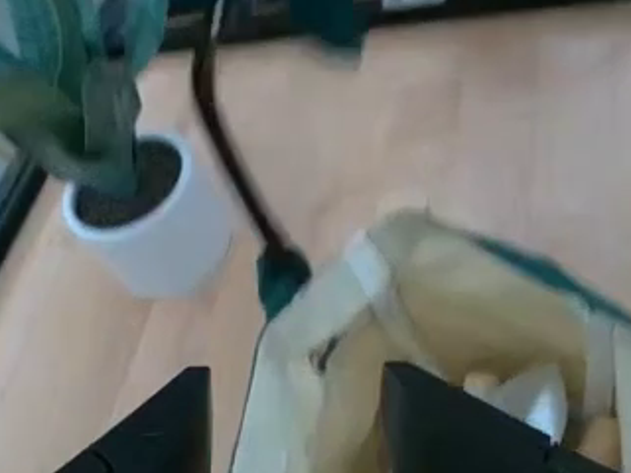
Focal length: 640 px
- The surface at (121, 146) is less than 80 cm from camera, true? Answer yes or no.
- Yes
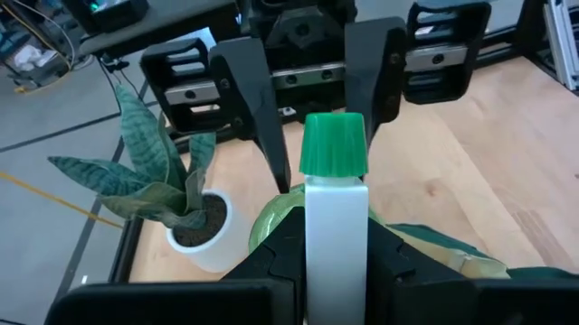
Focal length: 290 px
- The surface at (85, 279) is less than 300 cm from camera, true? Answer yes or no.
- Yes
